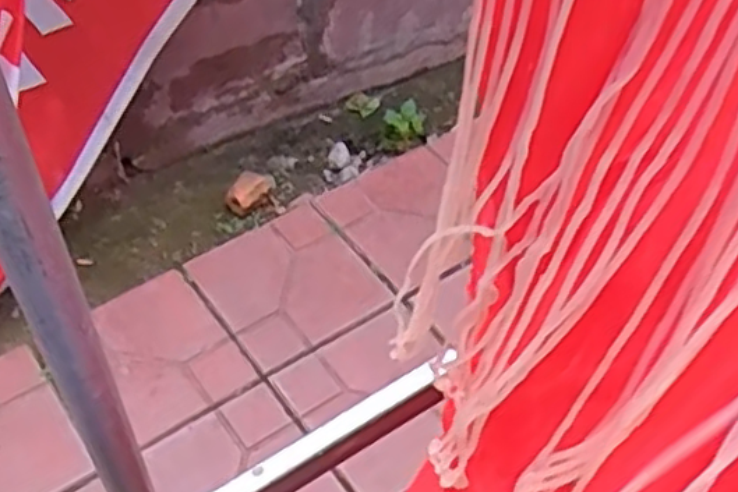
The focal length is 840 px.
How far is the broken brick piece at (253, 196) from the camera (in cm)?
173.2
